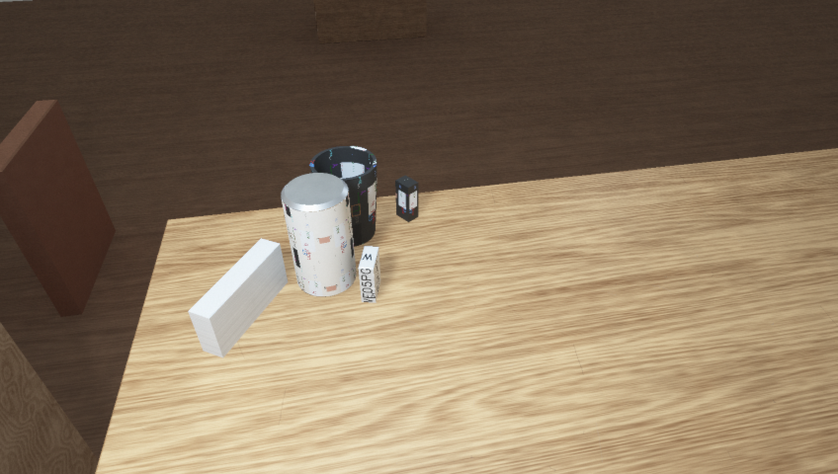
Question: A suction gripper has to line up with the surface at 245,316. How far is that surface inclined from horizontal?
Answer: 90 degrees

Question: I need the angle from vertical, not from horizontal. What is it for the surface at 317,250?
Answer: 0 degrees

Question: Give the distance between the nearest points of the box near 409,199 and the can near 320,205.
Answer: 10.5 cm

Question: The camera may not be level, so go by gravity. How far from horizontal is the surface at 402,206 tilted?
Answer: 90 degrees

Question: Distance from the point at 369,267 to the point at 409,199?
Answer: 14.8 cm

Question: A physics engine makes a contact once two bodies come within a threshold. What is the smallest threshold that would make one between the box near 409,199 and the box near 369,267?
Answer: 11.2 cm

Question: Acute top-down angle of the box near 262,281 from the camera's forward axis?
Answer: 22 degrees

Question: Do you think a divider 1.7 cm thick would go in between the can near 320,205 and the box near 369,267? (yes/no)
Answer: no

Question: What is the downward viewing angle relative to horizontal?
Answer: 39 degrees

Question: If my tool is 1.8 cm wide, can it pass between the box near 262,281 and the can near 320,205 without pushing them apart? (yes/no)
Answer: no

